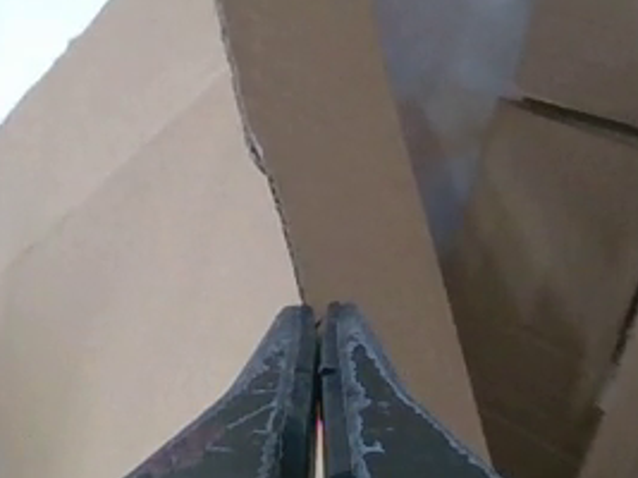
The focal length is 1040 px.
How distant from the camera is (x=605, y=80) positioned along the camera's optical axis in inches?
11.19

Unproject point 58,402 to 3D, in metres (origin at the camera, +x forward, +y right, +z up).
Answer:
(0.434, -0.107, -0.067)

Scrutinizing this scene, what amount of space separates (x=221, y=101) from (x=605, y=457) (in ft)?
0.620

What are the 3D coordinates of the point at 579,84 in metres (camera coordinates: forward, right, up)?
(0.288, 0.074, 0.044)

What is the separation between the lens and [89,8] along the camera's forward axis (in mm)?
443

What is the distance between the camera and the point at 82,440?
0.425 m

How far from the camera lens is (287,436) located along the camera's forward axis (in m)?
0.098

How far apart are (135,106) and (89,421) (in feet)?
0.419

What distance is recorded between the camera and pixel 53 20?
453 mm

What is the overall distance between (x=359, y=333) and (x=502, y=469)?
0.192 m

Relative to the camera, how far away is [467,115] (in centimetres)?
35.0

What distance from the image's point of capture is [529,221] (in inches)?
11.79

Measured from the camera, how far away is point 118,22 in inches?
16.38

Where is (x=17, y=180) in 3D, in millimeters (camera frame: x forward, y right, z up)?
(452, -130, 26)

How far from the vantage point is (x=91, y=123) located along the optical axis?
42.5 cm

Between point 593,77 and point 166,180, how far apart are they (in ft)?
0.590
